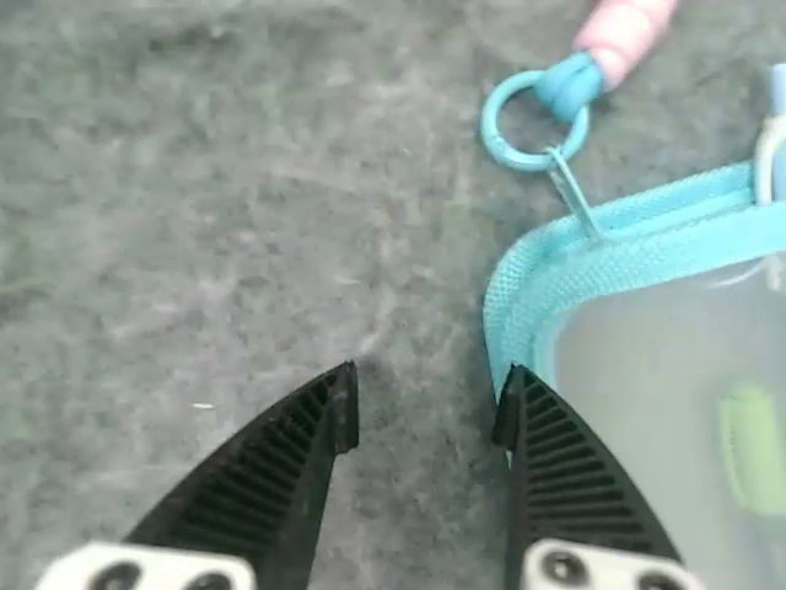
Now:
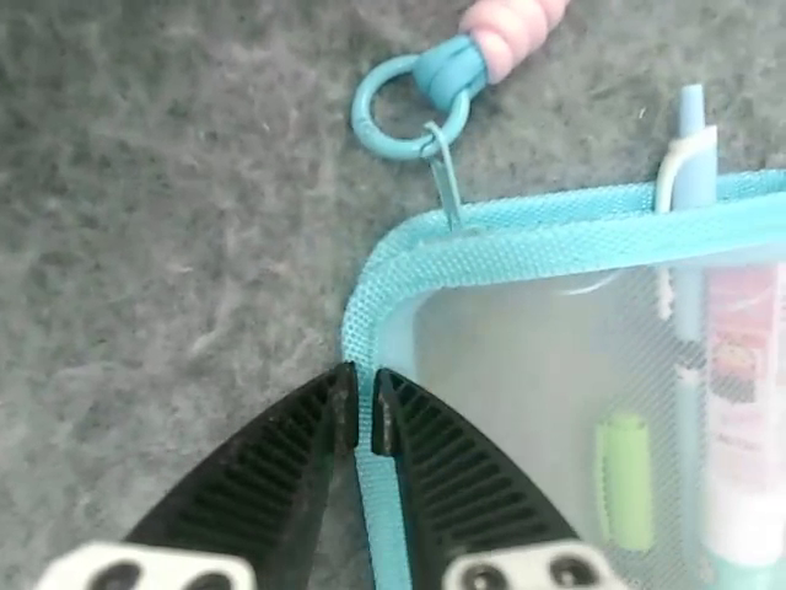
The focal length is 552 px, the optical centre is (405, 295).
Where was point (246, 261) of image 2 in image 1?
[398, 268]
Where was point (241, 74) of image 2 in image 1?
[384, 108]
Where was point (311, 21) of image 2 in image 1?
[440, 54]
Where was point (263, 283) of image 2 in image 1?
[413, 286]
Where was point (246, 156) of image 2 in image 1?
[393, 178]
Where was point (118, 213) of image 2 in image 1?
[294, 240]
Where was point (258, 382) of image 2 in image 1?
[413, 375]
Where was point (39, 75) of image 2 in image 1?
[228, 130]
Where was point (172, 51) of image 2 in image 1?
[330, 98]
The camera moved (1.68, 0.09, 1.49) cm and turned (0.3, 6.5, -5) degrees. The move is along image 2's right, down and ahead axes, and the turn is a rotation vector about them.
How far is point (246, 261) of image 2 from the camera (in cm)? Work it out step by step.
In image 1: (398, 268)
Lens distortion: small
Corrected for the turn = (398, 268) rotated by (-0.3, -6.5, 5) degrees = (337, 267)
Shift in x = 337 - 246 = 91 px
Pixels from centre = 337 - 405 = -68 px
Depth = (focal length * move right - pixels from centre * move ahead) / shift = (552 * 1.68 - (-68) * 1.49) / 91 = (927.36 - (-101.32)) / 91 = 1028.68 / 91 = 11.3 cm
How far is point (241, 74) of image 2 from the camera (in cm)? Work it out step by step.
In image 1: (384, 108)
Lens distortion: small
Corrected for the turn = (384, 108) rotated by (-0.3, -6.5, 5) degrees = (337, 106)
Shift in x = 337 - 241 = 96 px
Pixels from centre = 337 - 405 = -68 px
Depth = (focal length * move right - pixels from centre * move ahead) / shift = (552 * 1.68 - (-68) * 1.49) / 96 = (927.36 - (-101.32)) / 96 = 1028.68 / 96 = 10.7 cm
